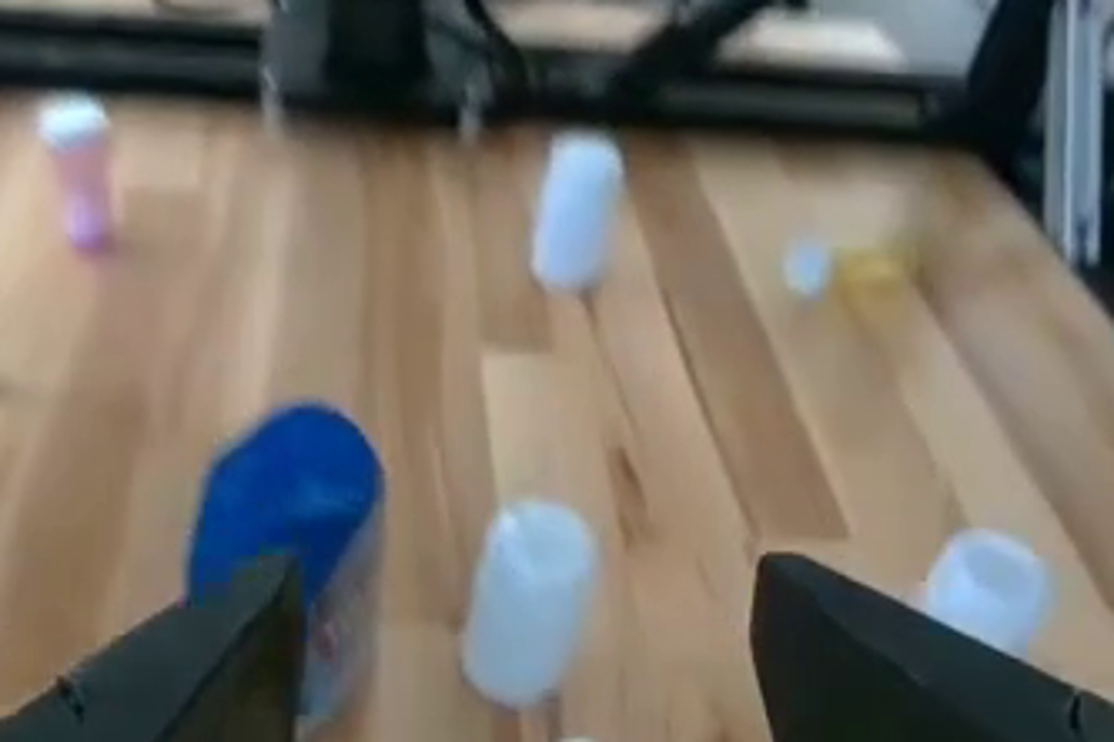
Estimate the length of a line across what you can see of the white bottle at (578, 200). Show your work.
True size ≈ 6.9 cm
Edge pixels: (563, 288), (590, 136)
Apparent size = √((590 - 563)² + (288 - 136)²) = 154 px
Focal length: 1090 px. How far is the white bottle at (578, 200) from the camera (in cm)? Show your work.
Distance = focal length · true size / apparent size = 1090 · 6.9 / 154 = 48.8 cm
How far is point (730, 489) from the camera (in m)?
0.418
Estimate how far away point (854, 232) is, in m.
0.568
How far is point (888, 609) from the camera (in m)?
0.090
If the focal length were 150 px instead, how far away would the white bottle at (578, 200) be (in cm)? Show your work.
Distance = focal length · true size / apparent size = 150 · 6.9 / 154 = 6.7 cm
